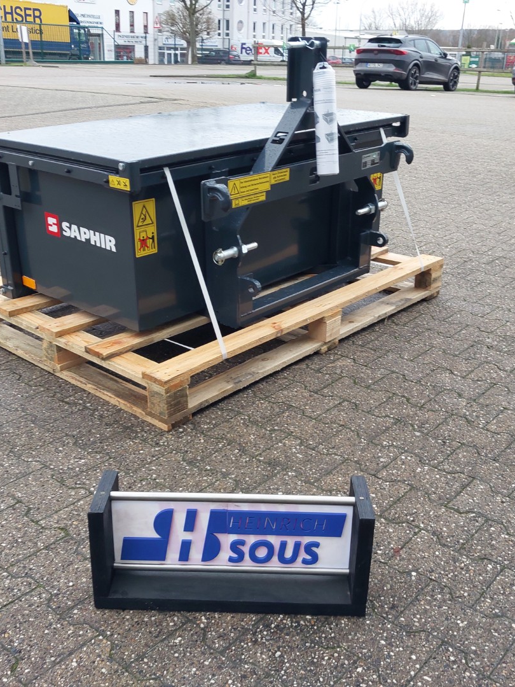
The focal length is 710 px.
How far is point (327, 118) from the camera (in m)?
2.362
